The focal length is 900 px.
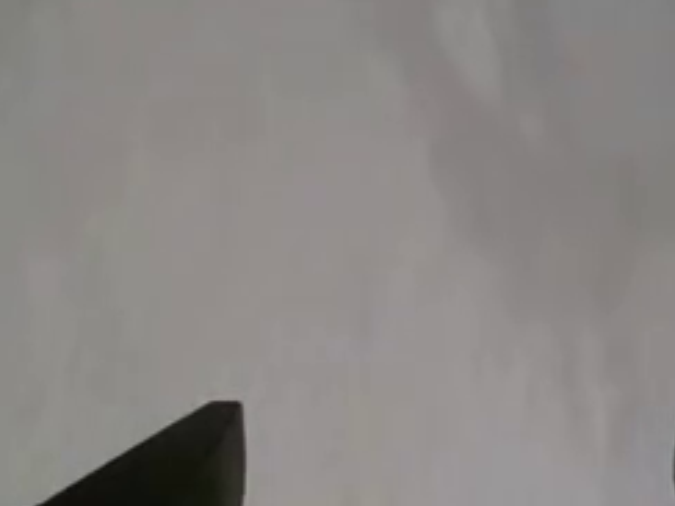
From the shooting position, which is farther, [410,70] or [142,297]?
[410,70]

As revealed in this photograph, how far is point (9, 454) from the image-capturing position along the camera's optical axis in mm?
229

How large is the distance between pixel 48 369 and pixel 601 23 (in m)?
0.231

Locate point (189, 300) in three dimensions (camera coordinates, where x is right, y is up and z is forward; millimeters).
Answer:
(-42, -14, 259)

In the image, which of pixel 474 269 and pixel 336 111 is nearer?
pixel 474 269

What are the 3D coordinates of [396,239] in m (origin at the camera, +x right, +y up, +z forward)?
(0.018, 0.004, 0.273)

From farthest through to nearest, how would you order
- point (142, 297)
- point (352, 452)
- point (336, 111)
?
point (336, 111) > point (142, 297) > point (352, 452)

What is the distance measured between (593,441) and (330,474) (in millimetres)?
69

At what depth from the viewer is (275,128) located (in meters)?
0.300

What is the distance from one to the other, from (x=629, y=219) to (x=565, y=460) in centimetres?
8.7

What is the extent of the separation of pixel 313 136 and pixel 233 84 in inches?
1.46

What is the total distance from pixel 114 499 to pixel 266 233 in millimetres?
199

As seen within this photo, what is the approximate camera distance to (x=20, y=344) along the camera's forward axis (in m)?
0.249

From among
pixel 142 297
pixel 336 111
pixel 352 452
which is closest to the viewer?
pixel 352 452

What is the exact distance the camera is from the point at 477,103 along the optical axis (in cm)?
30.8

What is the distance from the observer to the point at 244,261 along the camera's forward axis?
267mm

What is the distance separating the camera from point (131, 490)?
3.09 inches

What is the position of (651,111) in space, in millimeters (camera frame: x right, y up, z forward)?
(108, 48, 307)

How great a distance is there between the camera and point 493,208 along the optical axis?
0.280m

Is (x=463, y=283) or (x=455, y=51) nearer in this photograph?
(x=463, y=283)

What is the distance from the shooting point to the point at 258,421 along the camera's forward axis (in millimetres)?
235

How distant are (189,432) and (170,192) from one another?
0.643ft

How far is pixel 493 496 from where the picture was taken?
0.223m
